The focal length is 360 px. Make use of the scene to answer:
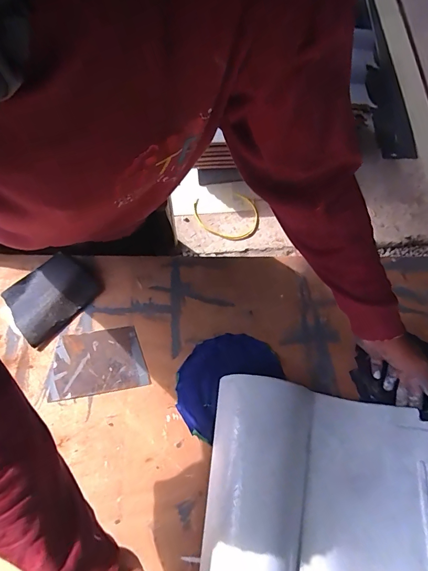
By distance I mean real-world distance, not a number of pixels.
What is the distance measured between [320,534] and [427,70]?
217.1cm

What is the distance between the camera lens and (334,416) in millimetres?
545

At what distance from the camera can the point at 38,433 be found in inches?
12.23

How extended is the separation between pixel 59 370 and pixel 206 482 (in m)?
0.273

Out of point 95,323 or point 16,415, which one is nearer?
point 16,415

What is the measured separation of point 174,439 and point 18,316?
0.308 m

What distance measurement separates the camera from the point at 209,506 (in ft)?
1.543

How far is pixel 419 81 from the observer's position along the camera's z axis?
183.4 cm

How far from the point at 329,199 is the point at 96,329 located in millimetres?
403

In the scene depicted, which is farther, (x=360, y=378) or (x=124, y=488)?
(x=360, y=378)

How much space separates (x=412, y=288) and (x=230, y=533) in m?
0.507

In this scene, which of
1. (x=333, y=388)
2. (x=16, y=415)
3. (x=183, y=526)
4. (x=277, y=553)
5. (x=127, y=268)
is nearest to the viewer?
(x=16, y=415)

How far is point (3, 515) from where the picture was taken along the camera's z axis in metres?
0.274

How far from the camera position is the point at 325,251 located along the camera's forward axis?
447 millimetres

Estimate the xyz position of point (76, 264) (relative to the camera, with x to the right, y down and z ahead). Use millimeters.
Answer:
(-234, -35, 608)

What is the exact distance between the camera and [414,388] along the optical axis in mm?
529

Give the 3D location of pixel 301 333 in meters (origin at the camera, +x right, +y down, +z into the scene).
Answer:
(0.150, 0.082, 0.610)

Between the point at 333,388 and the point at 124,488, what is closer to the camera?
the point at 124,488

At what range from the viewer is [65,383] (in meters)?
0.537

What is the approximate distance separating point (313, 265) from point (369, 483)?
319 millimetres

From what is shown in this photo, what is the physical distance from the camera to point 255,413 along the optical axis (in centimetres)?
51.1

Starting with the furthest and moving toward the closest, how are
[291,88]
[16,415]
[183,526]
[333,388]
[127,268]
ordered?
[127,268] > [333,388] > [183,526] > [16,415] > [291,88]

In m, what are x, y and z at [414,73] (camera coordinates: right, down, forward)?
(1.044, -1.107, 1.859)
